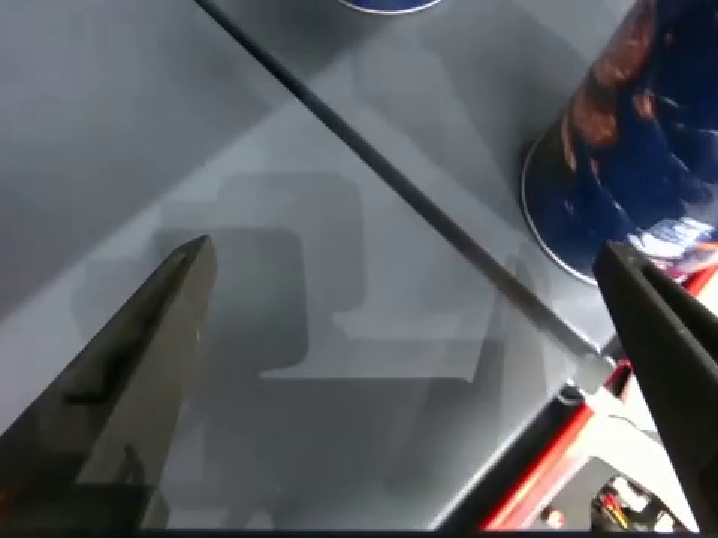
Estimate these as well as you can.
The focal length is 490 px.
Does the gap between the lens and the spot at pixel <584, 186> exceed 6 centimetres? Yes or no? Yes.
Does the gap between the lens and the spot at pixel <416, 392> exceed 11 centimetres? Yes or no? Yes.
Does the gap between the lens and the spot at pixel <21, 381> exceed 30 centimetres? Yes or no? No.
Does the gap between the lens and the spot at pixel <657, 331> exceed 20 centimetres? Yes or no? No.
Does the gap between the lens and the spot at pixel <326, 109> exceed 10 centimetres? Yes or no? Yes.
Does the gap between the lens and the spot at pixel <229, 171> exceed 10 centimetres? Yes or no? Yes.
